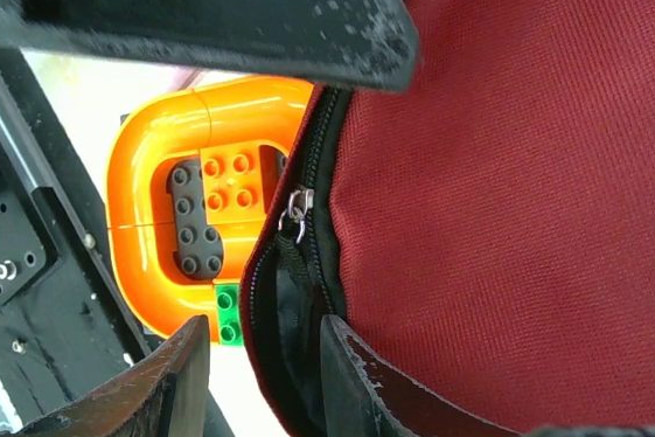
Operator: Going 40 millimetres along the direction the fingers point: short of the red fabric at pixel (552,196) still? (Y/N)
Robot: N.
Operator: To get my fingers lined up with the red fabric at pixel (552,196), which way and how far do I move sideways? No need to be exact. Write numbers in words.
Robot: Seventy-seven millimetres right.
